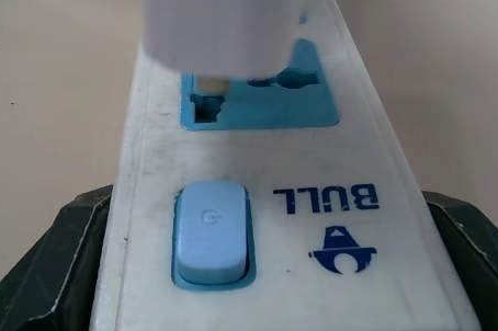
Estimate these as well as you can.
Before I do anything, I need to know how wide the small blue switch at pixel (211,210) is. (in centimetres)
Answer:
1.1
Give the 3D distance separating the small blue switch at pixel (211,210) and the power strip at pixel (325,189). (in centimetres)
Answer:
2.1
